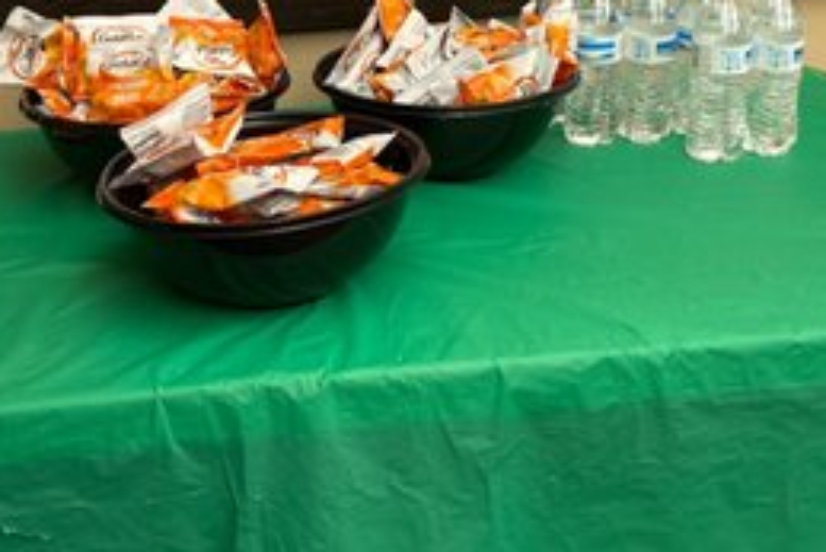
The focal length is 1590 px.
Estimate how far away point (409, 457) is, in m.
1.40
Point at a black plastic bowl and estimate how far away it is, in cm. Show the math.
Pixel: (275, 240)
Opposite edges: (138, 253), (425, 173)
Span in pixels = √((425 − 138)² + (253 − 173)²) = 298 px
Actual span ≈ 27.0 cm
Depth = focal length × actual span ÷ span in pixels = 1590 × 27.0 ÷ 298 = 144.1 cm
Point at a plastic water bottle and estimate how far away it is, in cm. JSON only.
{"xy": [719, 81], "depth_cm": 176.1}
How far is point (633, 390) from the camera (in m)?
1.40
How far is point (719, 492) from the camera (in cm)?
144.7
